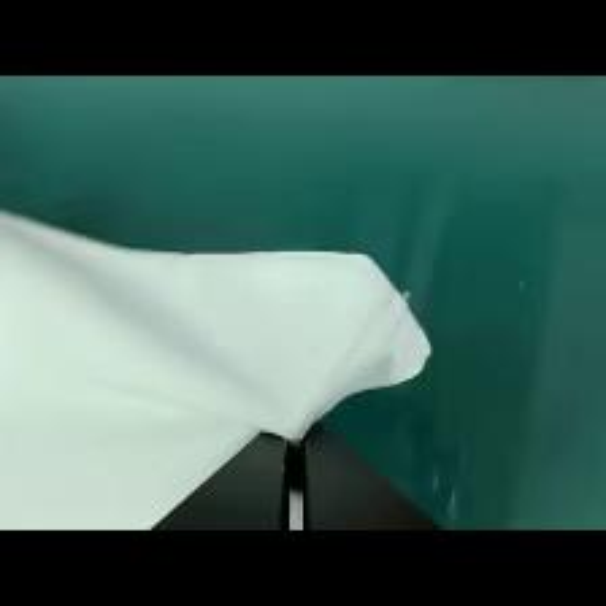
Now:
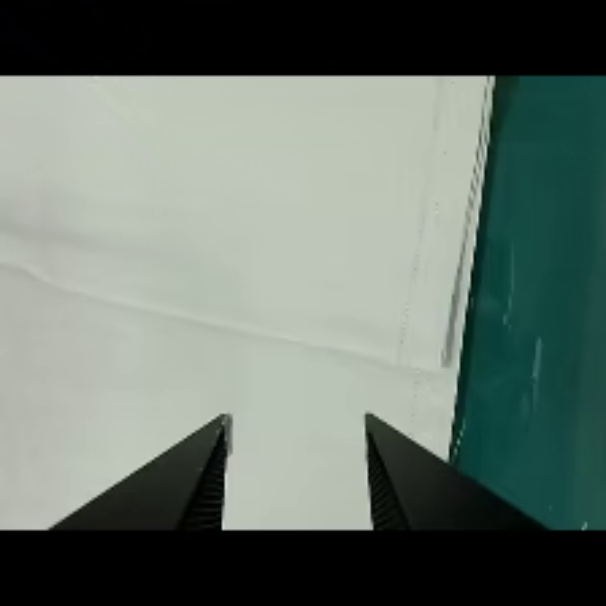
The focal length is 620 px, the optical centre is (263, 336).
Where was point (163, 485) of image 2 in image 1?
on the gripper
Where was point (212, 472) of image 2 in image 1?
on the gripper
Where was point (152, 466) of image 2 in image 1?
on the gripper
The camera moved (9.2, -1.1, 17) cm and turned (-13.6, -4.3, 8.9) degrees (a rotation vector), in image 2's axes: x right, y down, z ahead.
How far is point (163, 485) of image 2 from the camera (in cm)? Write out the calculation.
Same point in image 1: it moves with the camera, so can't triangulate
Depth by eye: about 12.2 cm
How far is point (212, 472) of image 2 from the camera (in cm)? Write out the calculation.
Same point in image 1: it moves with the camera, so can't triangulate
Depth by eye: about 14.4 cm
